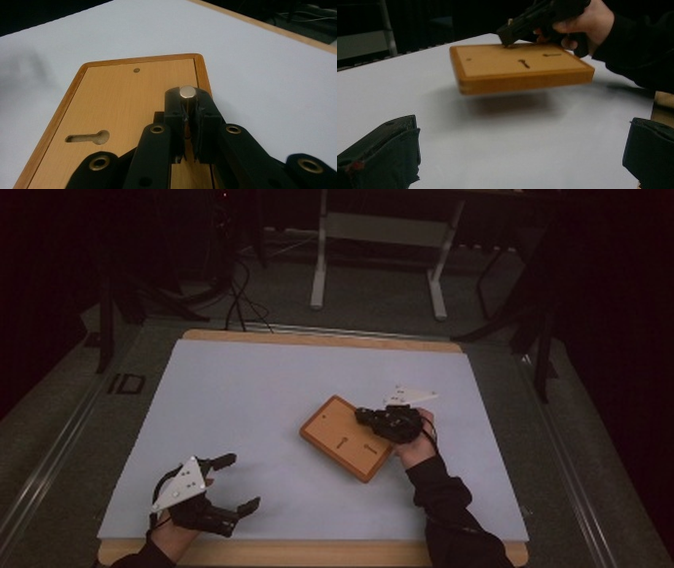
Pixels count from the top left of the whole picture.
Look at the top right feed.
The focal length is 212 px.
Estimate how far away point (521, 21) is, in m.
0.29
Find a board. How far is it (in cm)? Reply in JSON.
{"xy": [519, 66], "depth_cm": 25.2}
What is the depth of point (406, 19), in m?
1.71
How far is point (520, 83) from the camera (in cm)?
24.0
